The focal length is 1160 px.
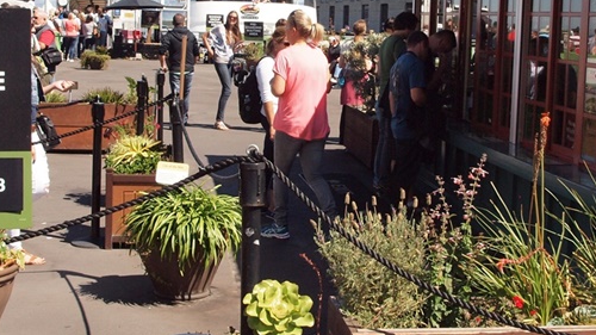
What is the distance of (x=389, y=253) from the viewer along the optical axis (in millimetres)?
5041

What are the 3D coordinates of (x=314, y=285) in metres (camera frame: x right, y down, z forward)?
(0.12, 0.86, 8.44)

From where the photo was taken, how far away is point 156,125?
12840mm

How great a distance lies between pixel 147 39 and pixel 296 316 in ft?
142

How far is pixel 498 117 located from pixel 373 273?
19.6 feet

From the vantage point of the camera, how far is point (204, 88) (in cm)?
2774

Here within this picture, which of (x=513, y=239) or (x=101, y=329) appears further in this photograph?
(x=101, y=329)

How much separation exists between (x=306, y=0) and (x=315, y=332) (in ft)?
113

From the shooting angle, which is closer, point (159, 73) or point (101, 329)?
point (101, 329)

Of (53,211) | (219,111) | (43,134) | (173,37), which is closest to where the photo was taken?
(43,134)

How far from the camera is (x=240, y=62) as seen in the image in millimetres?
16821

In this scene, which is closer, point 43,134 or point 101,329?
point 101,329

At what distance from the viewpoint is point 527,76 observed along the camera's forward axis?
9.56 m

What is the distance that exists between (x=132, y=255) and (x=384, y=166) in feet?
8.61

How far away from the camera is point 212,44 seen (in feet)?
64.0

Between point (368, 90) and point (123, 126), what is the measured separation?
13.6ft

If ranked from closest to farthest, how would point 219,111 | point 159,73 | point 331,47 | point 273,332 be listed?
1. point 273,332
2. point 159,73
3. point 219,111
4. point 331,47

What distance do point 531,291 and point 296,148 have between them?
14.4 feet

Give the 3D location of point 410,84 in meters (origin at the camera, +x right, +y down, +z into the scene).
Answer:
(0.95, -0.70, 9.76)

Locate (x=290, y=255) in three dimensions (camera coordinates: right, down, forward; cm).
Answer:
(-6, 71, 933)

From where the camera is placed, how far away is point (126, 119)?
1480 cm

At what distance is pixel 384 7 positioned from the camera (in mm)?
52318

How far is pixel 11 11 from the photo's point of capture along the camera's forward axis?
495cm
